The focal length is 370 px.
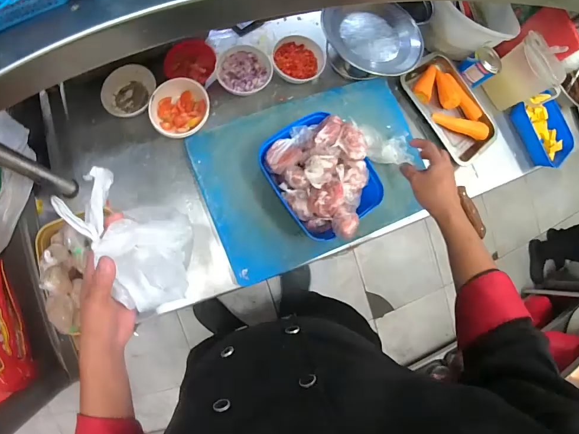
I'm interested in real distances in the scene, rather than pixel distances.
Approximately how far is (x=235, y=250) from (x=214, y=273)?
63mm

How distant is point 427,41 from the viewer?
757 millimetres

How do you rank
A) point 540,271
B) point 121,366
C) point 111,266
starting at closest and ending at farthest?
point 111,266 → point 121,366 → point 540,271

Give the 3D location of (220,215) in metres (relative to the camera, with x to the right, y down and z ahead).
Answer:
(-0.126, -0.004, 0.654)

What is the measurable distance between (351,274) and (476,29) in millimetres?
1133

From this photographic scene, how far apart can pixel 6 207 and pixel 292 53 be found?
1.987 feet

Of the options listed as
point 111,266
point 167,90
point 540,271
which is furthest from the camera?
point 540,271

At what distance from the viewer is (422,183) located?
0.54 m

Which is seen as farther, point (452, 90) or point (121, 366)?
point (452, 90)

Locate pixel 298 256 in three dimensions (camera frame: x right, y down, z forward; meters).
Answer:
(0.017, 0.074, 0.671)

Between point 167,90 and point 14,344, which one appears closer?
point 14,344

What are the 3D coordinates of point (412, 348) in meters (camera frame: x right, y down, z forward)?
(0.603, 0.634, 1.616)

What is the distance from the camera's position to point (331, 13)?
0.60m

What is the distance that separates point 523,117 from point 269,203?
69.0 centimetres

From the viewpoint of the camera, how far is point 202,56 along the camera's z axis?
0.66 meters

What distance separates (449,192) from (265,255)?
13.29 inches

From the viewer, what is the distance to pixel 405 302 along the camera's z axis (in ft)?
5.37

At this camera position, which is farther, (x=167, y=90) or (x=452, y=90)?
(x=452, y=90)

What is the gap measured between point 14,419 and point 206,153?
1.901 ft

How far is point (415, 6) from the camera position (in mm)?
659

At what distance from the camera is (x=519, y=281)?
180.7 cm

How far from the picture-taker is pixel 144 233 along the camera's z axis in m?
0.39

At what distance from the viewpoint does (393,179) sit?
28.35 inches
